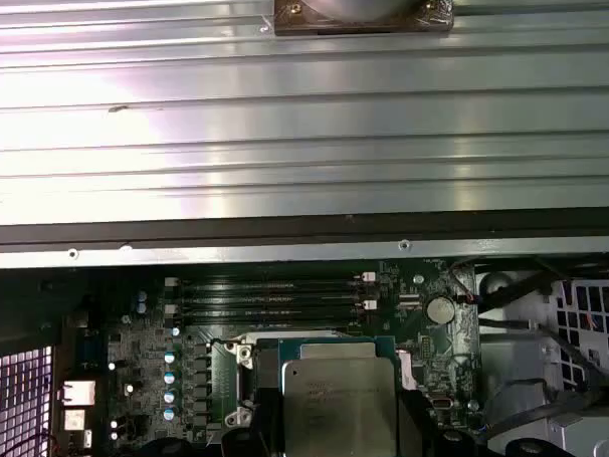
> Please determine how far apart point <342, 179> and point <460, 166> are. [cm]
About 10.2 cm
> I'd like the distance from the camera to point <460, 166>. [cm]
About 33.8 cm
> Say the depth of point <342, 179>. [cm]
About 34.2 cm
